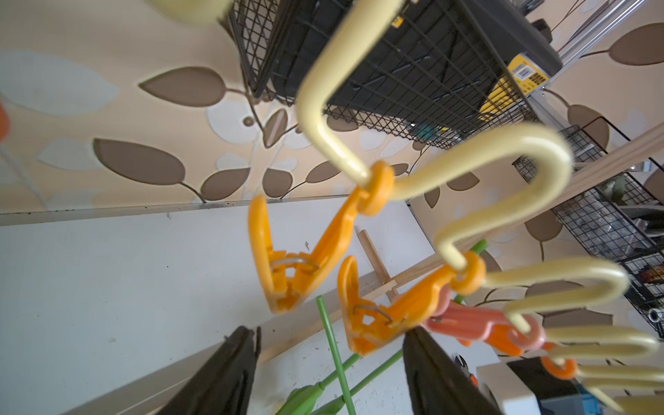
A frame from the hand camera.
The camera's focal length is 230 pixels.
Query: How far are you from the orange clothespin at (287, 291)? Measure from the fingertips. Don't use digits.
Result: Three centimetres.
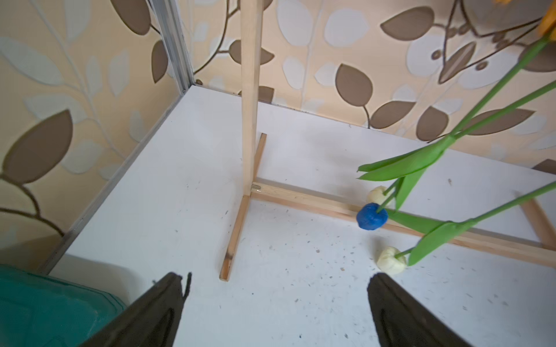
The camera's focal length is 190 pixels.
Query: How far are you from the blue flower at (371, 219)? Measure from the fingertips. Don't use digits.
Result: Twenty-five centimetres.
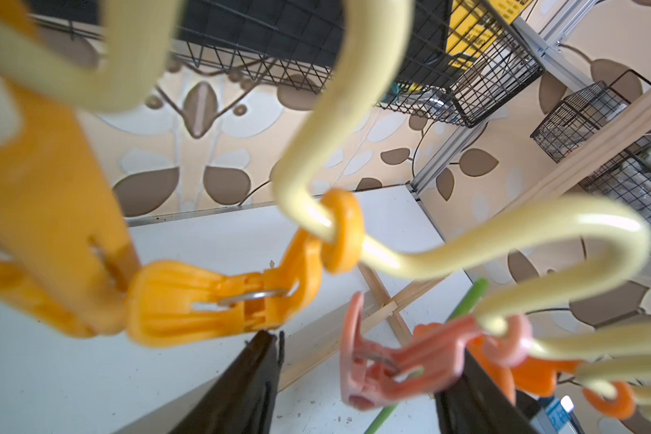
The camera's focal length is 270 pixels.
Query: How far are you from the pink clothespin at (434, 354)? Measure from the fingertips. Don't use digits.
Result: Three centimetres.
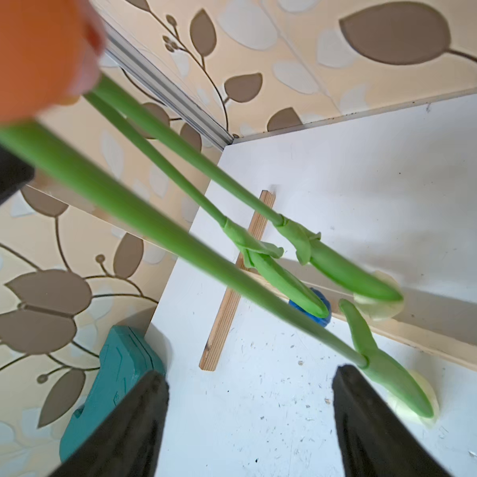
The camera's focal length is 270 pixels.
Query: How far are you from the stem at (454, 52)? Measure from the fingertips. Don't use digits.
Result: Thirty-four centimetres.
